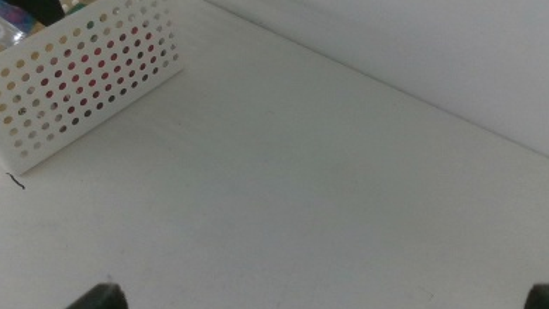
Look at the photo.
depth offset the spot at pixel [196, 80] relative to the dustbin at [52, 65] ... 16.1 cm
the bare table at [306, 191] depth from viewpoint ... 62.2 cm
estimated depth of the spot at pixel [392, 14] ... 67.0 cm
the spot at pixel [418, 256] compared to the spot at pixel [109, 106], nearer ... The spot at pixel [418, 256]
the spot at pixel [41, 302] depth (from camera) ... 54.1 cm
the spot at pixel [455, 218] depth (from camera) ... 59.4 cm
